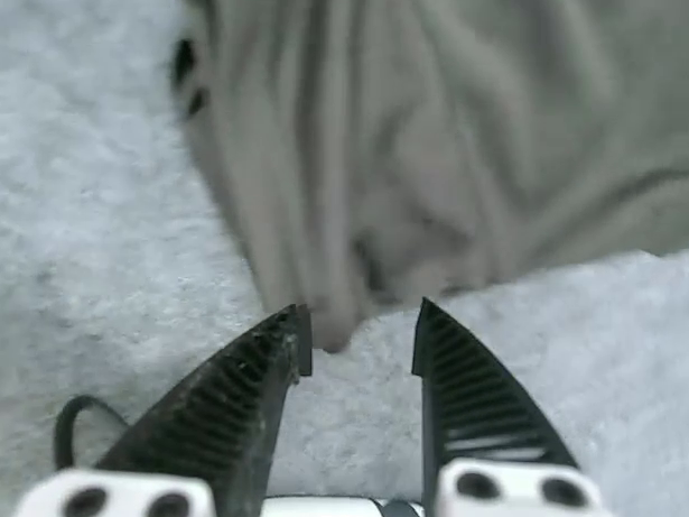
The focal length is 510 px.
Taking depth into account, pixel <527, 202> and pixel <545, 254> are 26 millimeters apart.
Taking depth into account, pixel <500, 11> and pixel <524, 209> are 69 millimeters apart.
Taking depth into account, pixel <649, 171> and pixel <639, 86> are 34 millimeters apart.
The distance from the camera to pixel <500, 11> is 153 millimeters.
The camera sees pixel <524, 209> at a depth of 188 millimeters.
